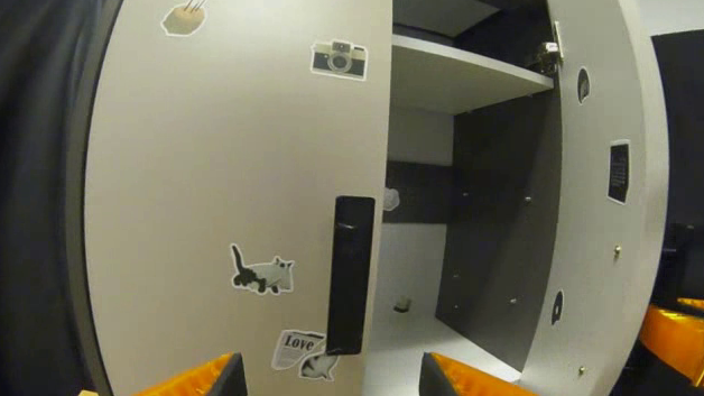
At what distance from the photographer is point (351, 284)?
0.265 meters

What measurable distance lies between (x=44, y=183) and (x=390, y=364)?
37.81 inches

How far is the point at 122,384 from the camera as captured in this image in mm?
239

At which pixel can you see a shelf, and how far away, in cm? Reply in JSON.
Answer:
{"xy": [459, 79], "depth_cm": 43.4}

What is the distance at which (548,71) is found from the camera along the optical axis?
401mm

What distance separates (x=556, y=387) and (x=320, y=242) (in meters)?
0.359

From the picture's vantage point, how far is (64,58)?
715 millimetres

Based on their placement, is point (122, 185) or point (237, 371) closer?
point (237, 371)

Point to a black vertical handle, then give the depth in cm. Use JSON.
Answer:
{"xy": [352, 276], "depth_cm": 26.5}

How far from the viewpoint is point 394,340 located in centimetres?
56.4

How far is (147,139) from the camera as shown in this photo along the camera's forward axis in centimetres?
24.2

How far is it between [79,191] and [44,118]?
2.616 ft

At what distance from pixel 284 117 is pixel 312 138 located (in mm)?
30

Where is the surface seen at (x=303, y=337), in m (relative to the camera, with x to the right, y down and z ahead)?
(-0.042, 0.139, 0.292)

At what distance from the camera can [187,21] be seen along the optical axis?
9.65 inches

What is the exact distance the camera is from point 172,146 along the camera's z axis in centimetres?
25.0

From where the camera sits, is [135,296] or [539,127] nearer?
[135,296]

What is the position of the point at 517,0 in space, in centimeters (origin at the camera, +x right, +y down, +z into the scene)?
(24.7, -32.9, 41.2)

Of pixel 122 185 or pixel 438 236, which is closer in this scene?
pixel 122 185
